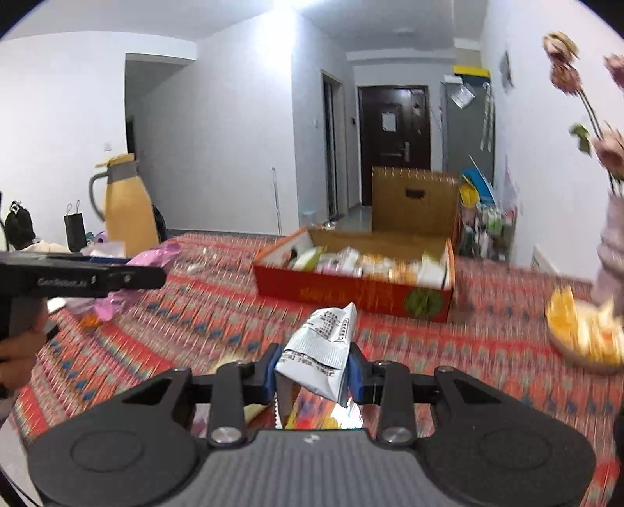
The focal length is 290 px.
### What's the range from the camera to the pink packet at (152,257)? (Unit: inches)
Approx. 8.8 inches.

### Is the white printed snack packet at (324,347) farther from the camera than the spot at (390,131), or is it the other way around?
The spot at (390,131).

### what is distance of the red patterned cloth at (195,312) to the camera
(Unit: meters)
Approx. 0.486 meters.

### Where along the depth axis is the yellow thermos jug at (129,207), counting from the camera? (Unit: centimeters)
Approx. 60.2 centimeters.

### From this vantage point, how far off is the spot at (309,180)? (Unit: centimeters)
Approx. 319.3 centimeters.

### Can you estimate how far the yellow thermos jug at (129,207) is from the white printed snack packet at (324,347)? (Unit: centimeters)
Approx. 70.1 centimeters.

